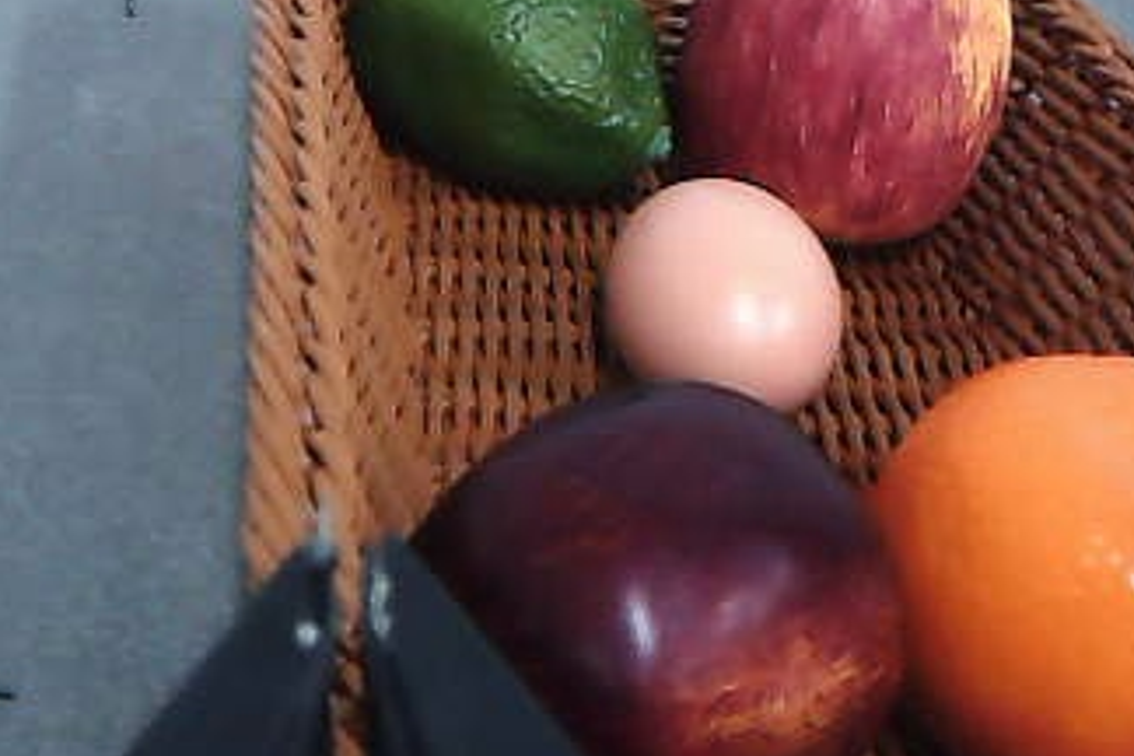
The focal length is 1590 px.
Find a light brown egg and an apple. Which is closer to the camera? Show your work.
Light brown egg: at (726, 295), depth ≈ 28.9 cm
Apple: at (848, 75), depth ≈ 33.4 cm
Comparison: 28.9 < 33.4
Closer to the camera: light brown egg
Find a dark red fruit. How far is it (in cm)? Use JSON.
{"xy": [670, 589], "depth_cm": 19.8}
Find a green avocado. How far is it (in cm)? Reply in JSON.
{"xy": [512, 47], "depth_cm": 34.9}
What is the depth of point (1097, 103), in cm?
35.2
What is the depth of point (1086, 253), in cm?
33.5
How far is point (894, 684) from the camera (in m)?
0.212
